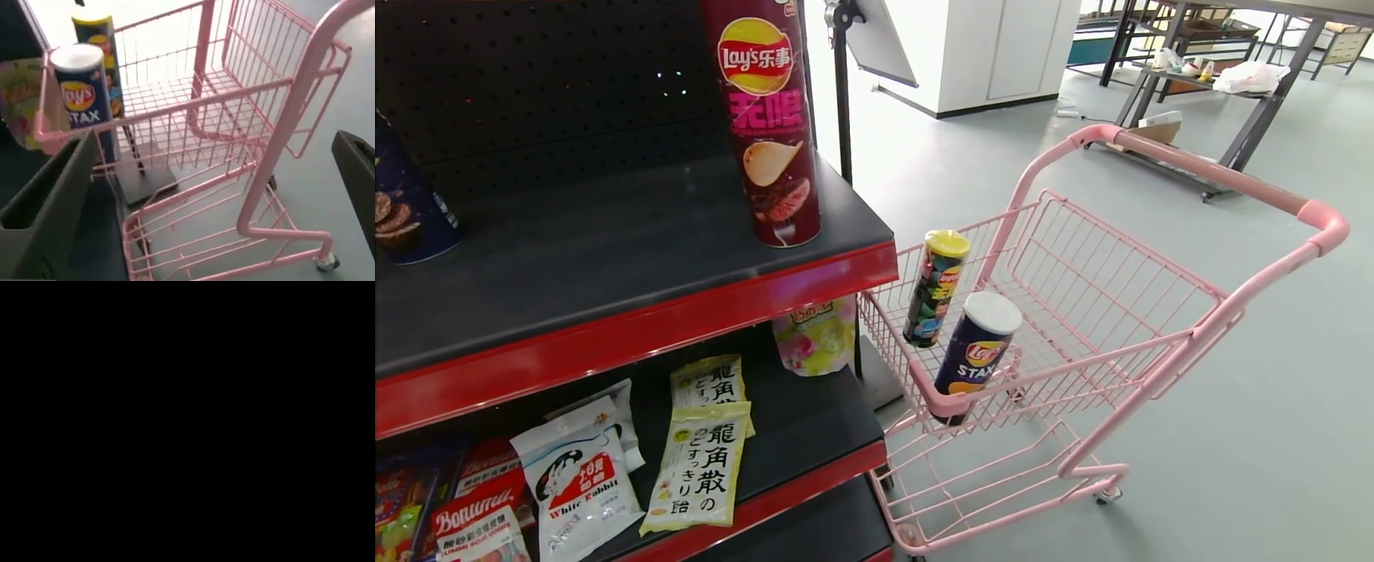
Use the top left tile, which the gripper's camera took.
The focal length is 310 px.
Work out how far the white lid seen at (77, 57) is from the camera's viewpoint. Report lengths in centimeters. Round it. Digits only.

42

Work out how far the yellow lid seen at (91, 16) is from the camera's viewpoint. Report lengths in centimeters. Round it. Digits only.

52

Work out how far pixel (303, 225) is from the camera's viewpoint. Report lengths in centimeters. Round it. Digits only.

108

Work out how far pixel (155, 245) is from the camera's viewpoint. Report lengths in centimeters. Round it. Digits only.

104

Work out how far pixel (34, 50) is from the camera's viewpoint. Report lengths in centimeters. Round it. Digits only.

72

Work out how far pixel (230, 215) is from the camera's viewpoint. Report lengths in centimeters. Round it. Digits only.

107

